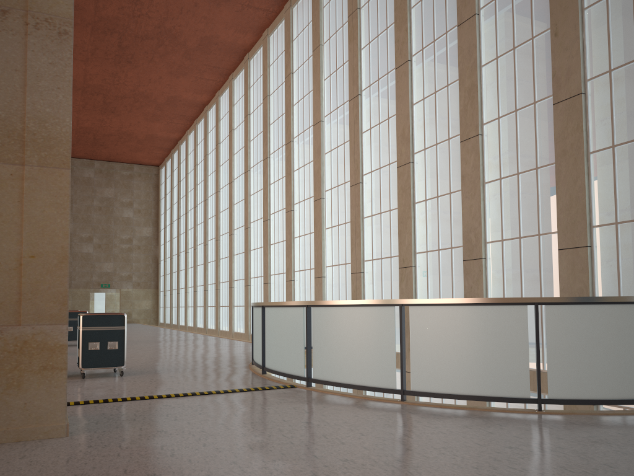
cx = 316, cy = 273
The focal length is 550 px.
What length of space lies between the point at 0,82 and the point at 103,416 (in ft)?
16.2

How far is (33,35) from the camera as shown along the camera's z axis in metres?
7.23

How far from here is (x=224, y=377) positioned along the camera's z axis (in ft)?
42.4

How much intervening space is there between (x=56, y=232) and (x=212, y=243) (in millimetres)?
34054

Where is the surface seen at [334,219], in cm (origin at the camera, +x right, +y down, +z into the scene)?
(73, -236, 2356)

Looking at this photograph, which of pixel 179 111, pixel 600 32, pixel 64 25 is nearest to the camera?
pixel 64 25

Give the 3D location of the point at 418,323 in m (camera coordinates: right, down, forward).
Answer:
(1.72, 0.85, 9.32)

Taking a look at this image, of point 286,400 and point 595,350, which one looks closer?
point 595,350

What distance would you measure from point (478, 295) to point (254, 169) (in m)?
20.5

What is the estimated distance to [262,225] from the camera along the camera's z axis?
31.5 metres

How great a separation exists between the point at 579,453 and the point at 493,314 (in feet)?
9.69

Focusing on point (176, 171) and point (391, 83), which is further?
point (176, 171)

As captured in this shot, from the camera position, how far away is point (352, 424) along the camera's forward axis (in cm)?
772

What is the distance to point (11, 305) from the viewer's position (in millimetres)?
6974

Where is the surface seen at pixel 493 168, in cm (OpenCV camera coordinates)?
(487, -291, 1511)

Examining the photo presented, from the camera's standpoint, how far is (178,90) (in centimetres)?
3974

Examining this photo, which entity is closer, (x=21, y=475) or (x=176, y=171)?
(x=21, y=475)

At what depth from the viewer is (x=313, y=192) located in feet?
82.3

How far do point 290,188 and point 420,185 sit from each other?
1068 centimetres

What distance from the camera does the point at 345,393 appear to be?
10236 mm

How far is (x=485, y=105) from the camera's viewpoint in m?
15.4

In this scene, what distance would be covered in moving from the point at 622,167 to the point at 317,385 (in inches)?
629

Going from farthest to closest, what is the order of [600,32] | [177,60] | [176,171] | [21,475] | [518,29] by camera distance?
1. [176,171]
2. [177,60]
3. [518,29]
4. [600,32]
5. [21,475]
